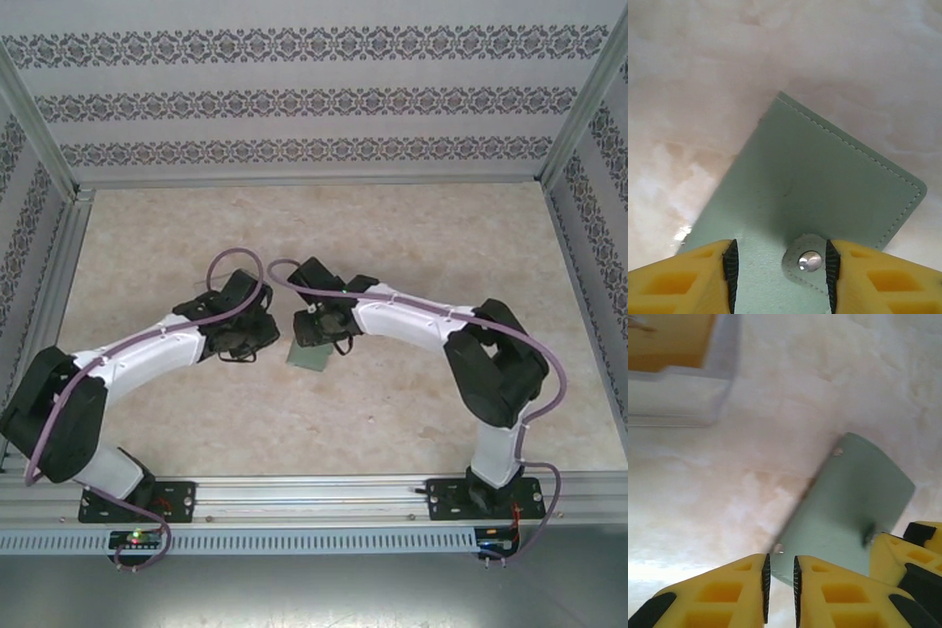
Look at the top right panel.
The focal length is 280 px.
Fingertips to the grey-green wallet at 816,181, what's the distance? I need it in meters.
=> about 0.037 meters
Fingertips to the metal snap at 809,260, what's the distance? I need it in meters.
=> about 0.031 meters
